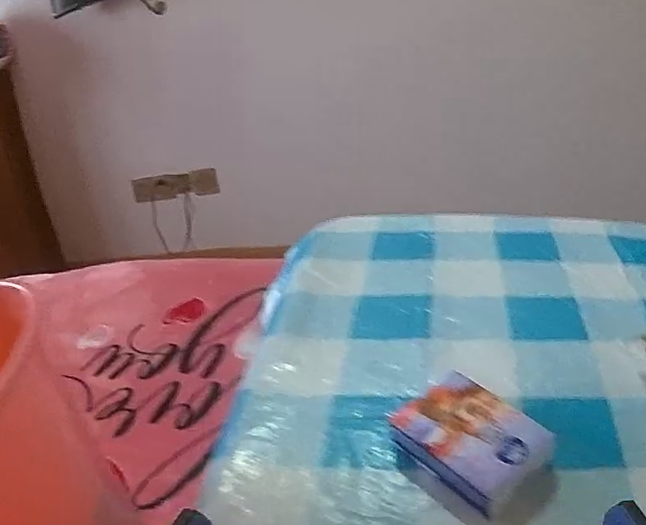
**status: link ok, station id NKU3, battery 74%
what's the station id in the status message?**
it's NKU3

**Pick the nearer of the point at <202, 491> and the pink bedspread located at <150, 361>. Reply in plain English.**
Between the point at <202, 491> and the pink bedspread located at <150, 361>, the one more in the foreground is the point at <202, 491>.

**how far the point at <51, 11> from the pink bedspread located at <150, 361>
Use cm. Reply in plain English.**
Measured in 3D, the distance from the point at <51, 11> to the pink bedspread located at <150, 361> is 160.9cm.

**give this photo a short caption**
a little box resting on a shiny checked tablecloth in a room.

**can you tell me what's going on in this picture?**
a small colourful box is sitting on a blue and white checked surface, with pink printed fabric and part of an orange container to the left and a plain wall behind.

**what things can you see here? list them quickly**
a small box, a checked cloth, pink fabric with black writing, an orange container, and wall sockets with cables.

